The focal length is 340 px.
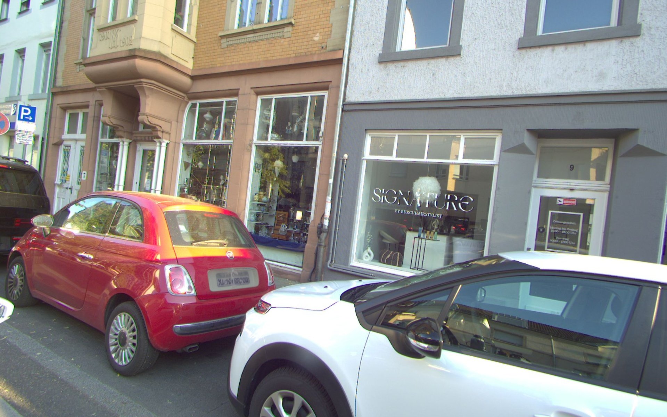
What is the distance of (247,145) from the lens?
26.1 ft

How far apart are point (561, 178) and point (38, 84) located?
17.7 m

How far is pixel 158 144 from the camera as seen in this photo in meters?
8.98

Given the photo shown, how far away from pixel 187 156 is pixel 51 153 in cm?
677

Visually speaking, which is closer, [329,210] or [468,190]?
[329,210]

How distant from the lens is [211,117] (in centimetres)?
916

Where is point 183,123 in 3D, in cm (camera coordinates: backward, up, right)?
(-921, 245, -406)

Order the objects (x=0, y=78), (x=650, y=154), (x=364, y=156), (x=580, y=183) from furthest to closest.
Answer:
(x=0, y=78), (x=364, y=156), (x=580, y=183), (x=650, y=154)

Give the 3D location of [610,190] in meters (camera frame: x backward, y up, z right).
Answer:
(-5.18, 0.40, 4.16)

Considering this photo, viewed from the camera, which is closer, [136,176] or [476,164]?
[476,164]

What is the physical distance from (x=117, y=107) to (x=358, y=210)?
7459 millimetres

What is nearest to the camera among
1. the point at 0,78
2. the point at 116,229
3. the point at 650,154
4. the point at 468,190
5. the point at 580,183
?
the point at 116,229

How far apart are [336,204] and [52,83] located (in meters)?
12.3

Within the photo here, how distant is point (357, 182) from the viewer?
6.55 metres

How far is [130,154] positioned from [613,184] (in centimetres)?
1105

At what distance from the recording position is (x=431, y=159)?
6004 millimetres

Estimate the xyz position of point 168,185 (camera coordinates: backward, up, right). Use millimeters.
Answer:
(-9060, 834, -4395)

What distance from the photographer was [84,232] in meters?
3.54

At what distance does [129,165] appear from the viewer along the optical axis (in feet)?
32.1

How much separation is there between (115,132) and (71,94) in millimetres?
4085

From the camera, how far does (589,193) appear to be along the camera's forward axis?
535cm

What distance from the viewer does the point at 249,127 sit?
7.95 m
